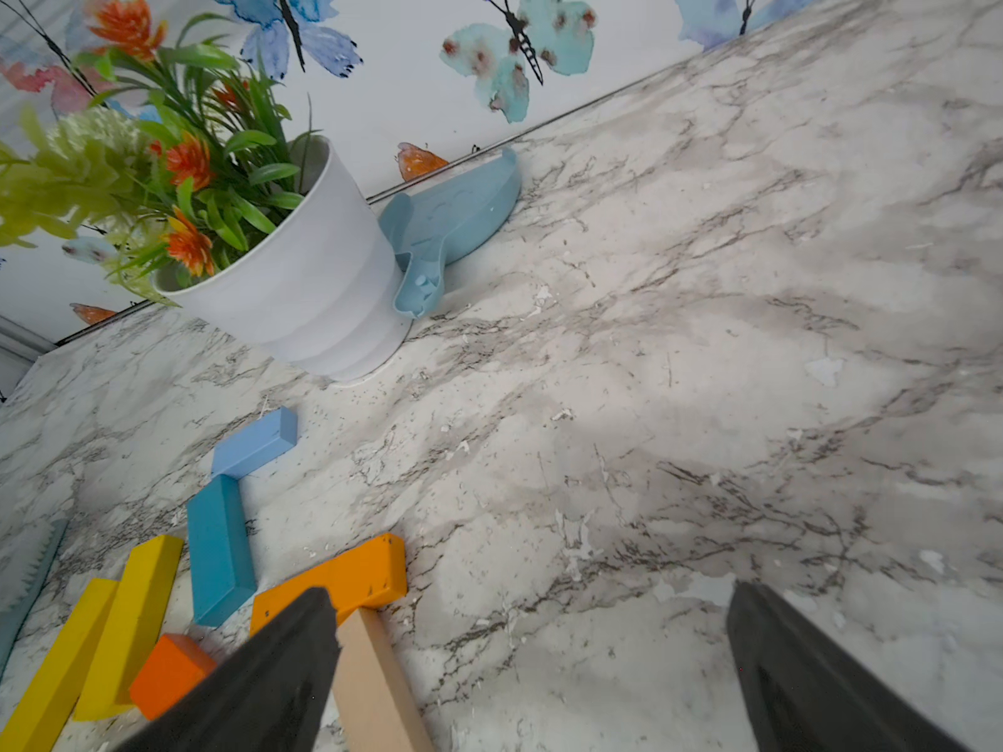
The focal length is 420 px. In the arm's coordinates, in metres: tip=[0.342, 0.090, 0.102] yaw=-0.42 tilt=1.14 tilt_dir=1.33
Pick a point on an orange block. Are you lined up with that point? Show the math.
Orange block: at (364, 581)
Spot straight below the gripper: (616, 657)
Gap right in the image ≈ -0.119 m
Gap up in the image ≈ 0.032 m
Image right, in the arm's axes = (cos(yaw), sin(yaw)) = (cos(-0.42), sin(-0.42)) = (0.913, -0.408)
Image up, in the arm's axes = (-sin(yaw), cos(yaw)) = (0.408, 0.913)
Move = gap right × image right + gap up × image up = -0.119 × (0.913, -0.408) + 0.032 × (0.408, 0.913) = (-0.096, 0.078) m
New position = tip + move = (0.342, 0.090) + (-0.096, 0.078) = (0.246, 0.168) m
Length of the move = √((-0.096)² + 0.078²) = 0.124 m
Lined up (within 0.02 m)? 0.124 ≥ 0.02, so no
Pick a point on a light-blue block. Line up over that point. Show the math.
Light-blue block: at (264, 440)
Spot straight below the gripper: (616, 657)
Gap right in the image ≈ -0.230 m
Gap up in the image ≈ 0.126 m
Image right, in the arm's axes = (cos(yaw), sin(yaw)) = (cos(-0.42), sin(-0.42)) = (0.913, -0.408)
Image up, in the arm's axes = (-sin(yaw), cos(yaw)) = (0.408, 0.913)
Move = gap right × image right + gap up × image up = -0.230 × (0.913, -0.408) + 0.126 × (0.408, 0.913) = (-0.159, 0.209) m
New position = tip + move = (0.342, 0.090) + (-0.159, 0.209) = (0.183, 0.299) m
Length of the move = √((-0.159)² + 0.209²) = 0.263 m
Lined up before the move (within 0.02 m)? 0.263 ≥ 0.02, so no
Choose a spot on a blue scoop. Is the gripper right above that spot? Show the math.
Blue scoop: at (464, 223)
Spot straight below the gripper: (616, 657)
Gap right in the image ≈ -0.076 m
Gap up in the image ≈ 0.263 m
Image right, in the arm's axes = (cos(yaw), sin(yaw)) = (cos(-0.42), sin(-0.42)) = (0.913, -0.408)
Image up, in the arm's axes = (-sin(yaw), cos(yaw)) = (0.408, 0.913)
Move = gap right × image right + gap up × image up = -0.076 × (0.913, -0.408) + 0.263 × (0.408, 0.913) = (0.038, 0.271) m
New position = tip + move = (0.342, 0.090) + (0.038, 0.271) = (0.380, 0.361) m
Length of the move = √(0.038² + 0.271²) = 0.274 m
Lined up (within 0.02 m)? 0.274 ≥ 0.02, so no
